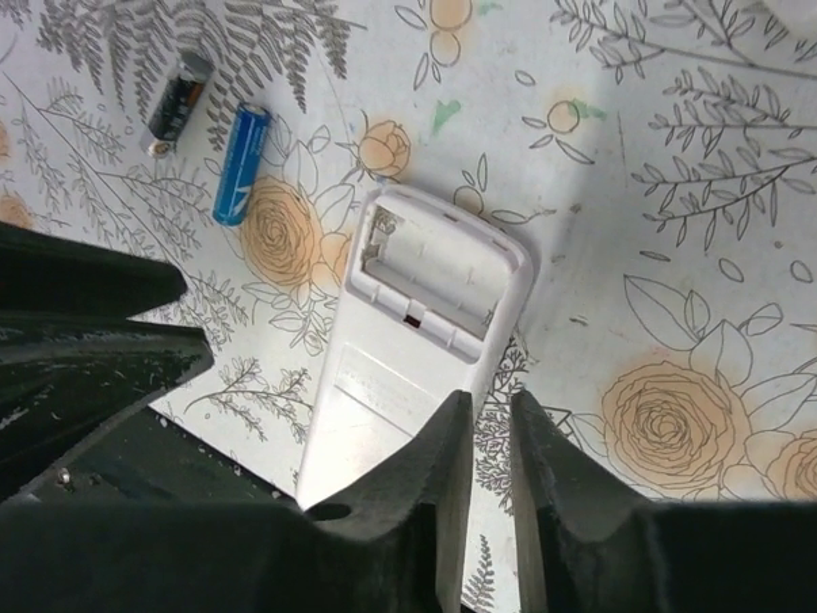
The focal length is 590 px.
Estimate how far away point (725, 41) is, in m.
0.129
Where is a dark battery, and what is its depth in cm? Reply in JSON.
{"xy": [194, 68], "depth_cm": 19.3}
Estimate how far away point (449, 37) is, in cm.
15.8
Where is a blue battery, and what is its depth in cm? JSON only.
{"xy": [249, 125], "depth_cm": 18.8}
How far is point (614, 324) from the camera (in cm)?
16.2
